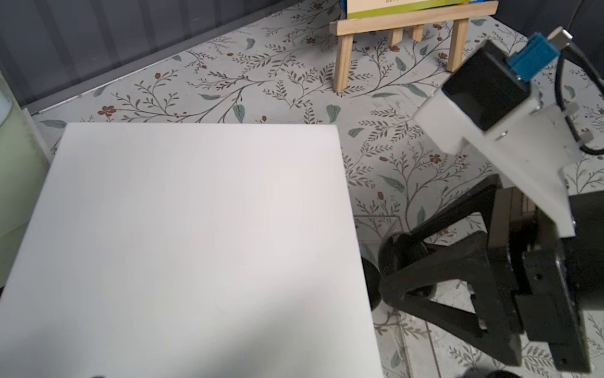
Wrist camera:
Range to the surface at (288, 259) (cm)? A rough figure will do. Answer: 17 centimetres
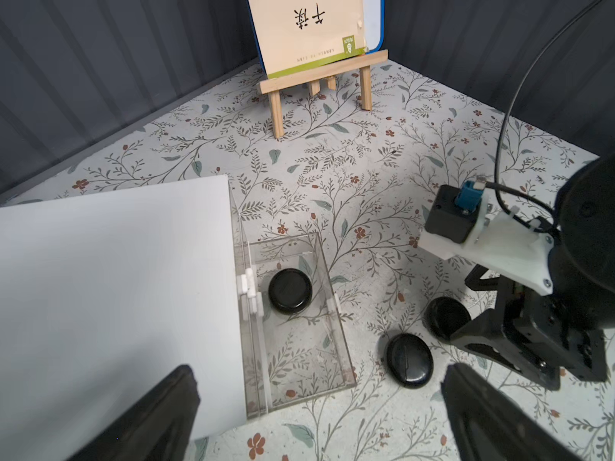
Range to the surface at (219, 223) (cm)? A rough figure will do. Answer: 18 centimetres
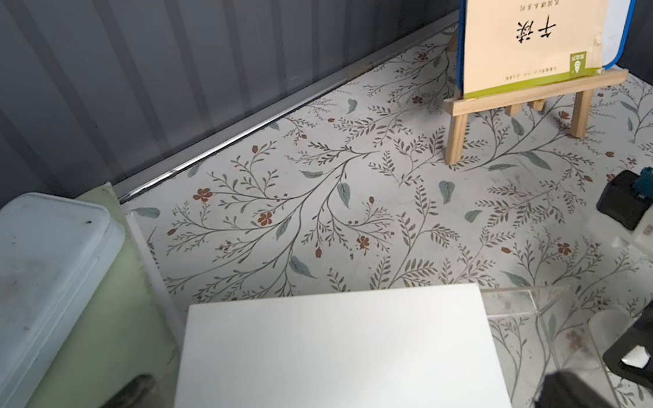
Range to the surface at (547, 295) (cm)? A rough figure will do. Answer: 38 centimetres
